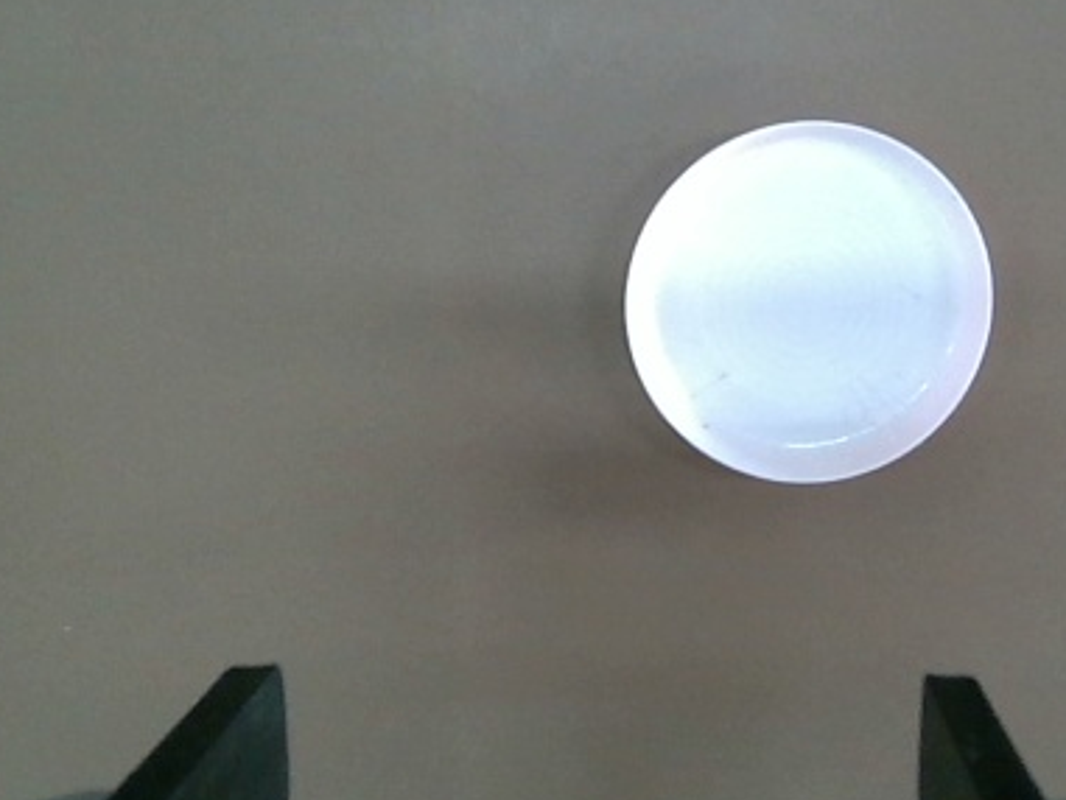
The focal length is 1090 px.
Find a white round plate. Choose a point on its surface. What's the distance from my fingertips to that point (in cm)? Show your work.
Where the fingertips would meet: at (612, 700), depth ≈ 16.4 cm
White round plate: at (809, 286), depth ≈ 55.4 cm
Ahead = object depth - fingertip depth = 55.4 - 16.4 = 39.0 cm
Right of the fingertips ≈ 7.5 cm
Down from the fingertips ≈ -7.0 cm
Total distance = √(ahead² + right² + down²) = √(39.0² + 7.5² + (-7.0)²) = 40.3 cm
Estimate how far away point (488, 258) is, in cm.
55.4
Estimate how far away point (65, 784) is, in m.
0.596
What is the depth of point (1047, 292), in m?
0.564
